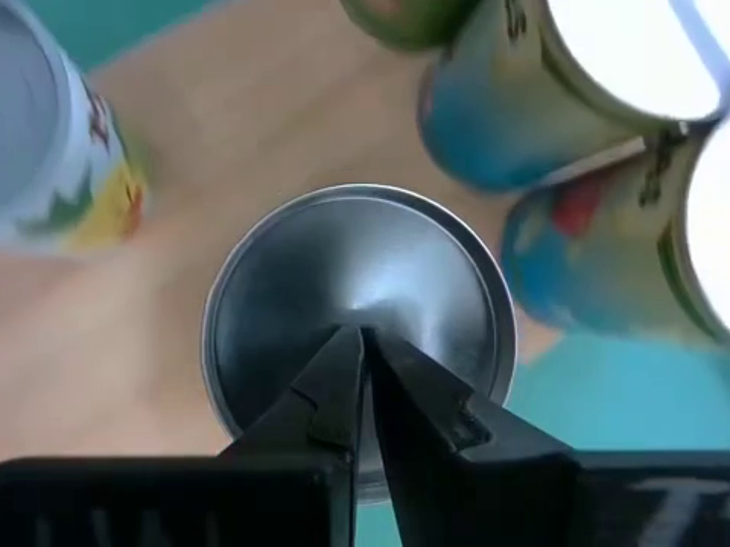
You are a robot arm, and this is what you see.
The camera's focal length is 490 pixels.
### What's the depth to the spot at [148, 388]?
18.9 centimeters

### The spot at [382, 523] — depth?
24.3 centimeters

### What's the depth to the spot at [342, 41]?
20.3 centimeters

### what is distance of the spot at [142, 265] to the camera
18.9 centimeters

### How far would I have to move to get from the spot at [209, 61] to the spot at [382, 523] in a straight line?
22.4 centimeters

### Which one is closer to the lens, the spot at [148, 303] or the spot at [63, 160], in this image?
the spot at [63, 160]

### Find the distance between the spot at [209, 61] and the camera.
19.2 centimeters

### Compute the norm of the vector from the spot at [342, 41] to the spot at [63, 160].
13.2 centimeters

